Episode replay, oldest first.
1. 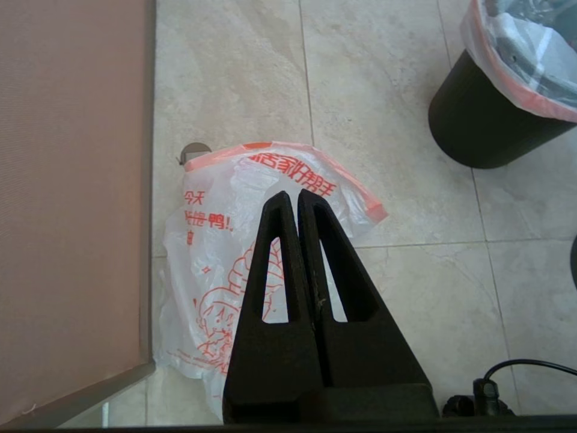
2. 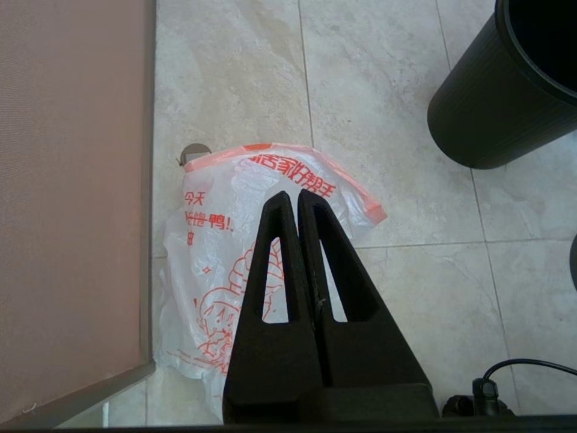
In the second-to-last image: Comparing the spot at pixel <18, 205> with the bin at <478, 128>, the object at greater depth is the bin at <478, 128>.
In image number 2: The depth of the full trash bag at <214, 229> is 19.0 in.
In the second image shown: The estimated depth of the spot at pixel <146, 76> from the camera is 27.1 in.
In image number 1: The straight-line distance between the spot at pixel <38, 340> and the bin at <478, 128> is 27.1 in.
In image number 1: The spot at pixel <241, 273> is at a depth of 18.8 in.
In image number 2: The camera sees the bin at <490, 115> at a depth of 25.0 in.
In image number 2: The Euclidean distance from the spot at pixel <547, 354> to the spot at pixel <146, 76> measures 33.8 in.
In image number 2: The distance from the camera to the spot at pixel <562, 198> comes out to 31.2 in.
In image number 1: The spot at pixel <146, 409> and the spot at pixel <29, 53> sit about 20.8 in from each other.
